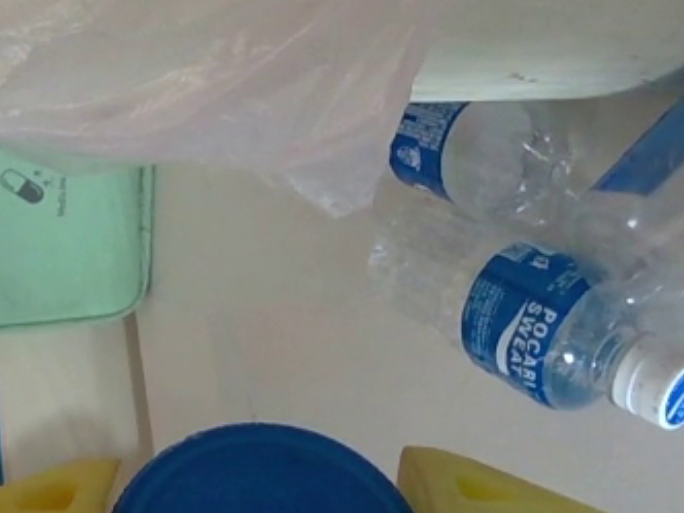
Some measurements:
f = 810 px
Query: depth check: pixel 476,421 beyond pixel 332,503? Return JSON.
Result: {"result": true}
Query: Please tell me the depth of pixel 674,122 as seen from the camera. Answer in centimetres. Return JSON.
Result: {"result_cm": 30.3}
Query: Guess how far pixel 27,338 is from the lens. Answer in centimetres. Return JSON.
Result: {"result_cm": 79.9}
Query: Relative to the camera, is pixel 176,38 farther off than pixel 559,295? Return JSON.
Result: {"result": false}
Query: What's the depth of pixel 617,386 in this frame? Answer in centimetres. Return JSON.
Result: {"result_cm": 32.9}
